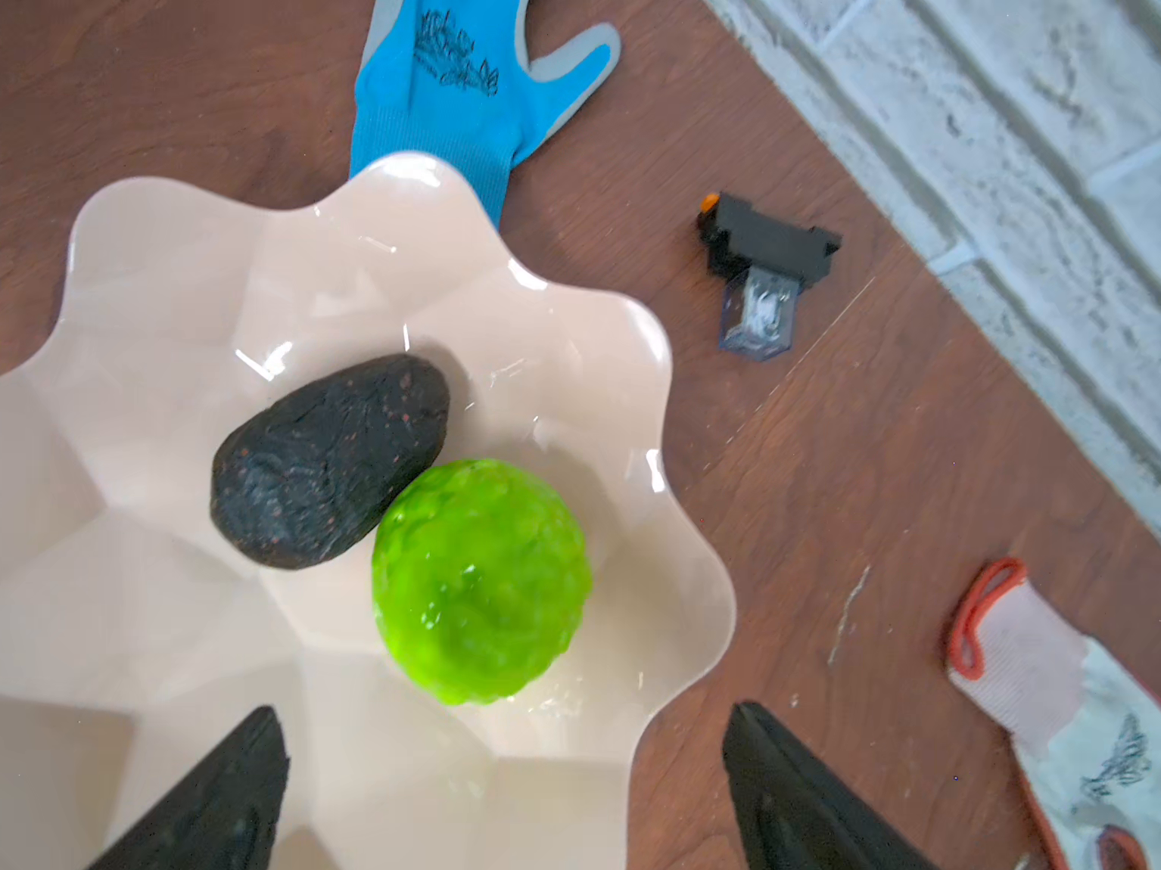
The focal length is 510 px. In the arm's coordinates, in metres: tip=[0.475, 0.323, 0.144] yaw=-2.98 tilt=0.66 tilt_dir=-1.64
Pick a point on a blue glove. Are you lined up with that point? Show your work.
Blue glove: pixel (451, 92)
Spot straight below the gripper: (468, 663)
Gap right in the image ≈ -0.004 m
Gap up in the image ≈ 0.233 m
Image right, in the arm's axes = (cos(yaw), sin(yaw)) = (cos(-2.98), sin(-2.98)) = (-0.987, -0.161)
Image up, in the arm's axes = (-sin(yaw), cos(yaw)) = (0.161, -0.987)
Move = gap right * image right + gap up * image up = -0.004 * (-0.987, -0.161) + 0.233 * (0.161, -0.987) = (0.041, -0.229) m
New position = tip + move = (0.475, 0.323) + (0.041, -0.229) = (0.516, 0.094) m
Distance to move = sqrt(0.041^2 + (-0.229)^2) = 0.233 m
Lined up (within 0.02 m)? 0.233 >= 0.02, so no
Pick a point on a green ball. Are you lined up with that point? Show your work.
Green ball: pixel (481, 569)
Spot straight below the gripper: (468, 663)
Gap right in the image ≈ 0.003 m
Gap up in the image ≈ 0.025 m
Image right, in the arm's axes = (cos(yaw), sin(yaw)) = (cos(-2.98), sin(-2.98)) = (-0.987, -0.161)
Image up, in the arm's axes = (-sin(yaw), cos(yaw)) = (0.161, -0.987)
Move = gap right * image right + gap up * image up = 0.003 * (-0.987, -0.161) + 0.025 * (0.161, -0.987) = (0.001, -0.025) m
New position = tip + move = (0.475, 0.323) + (0.001, -0.025) = (0.476, 0.298) m
Distance to move = sqrt(0.001^2 + (-0.025)^2) = 0.025 m
Lined up (within 0.02 m)? 0.025 >= 0.02, so no
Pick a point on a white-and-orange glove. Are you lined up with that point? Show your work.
White-and-orange glove: pixel (1081, 732)
Spot straight below the gripper: (468, 663)
Gap right in the image ≈ 0.322 m
Gap up in the image ≈ -0.060 m
Image right, in the arm's axes = (cos(yaw), sin(yaw)) = (cos(-2.98), sin(-2.98)) = (-0.987, -0.161)
Image up, in the arm's axes = (-sin(yaw), cos(yaw)) = (0.161, -0.987)
Move = gap right * image right + gap up * image up = 0.322 * (-0.987, -0.161) + (-0.060) * (0.161, -0.987) = (-0.327, 0.007) m
New position = tip + move = (0.475, 0.323) + (-0.327, 0.007) = (0.148, 0.330) m
Distance to move = sqrt((-0.327)^2 + 0.007^2) = 0.327 m
Lined up (within 0.02 m)? 0.327 >= 0.02, so no
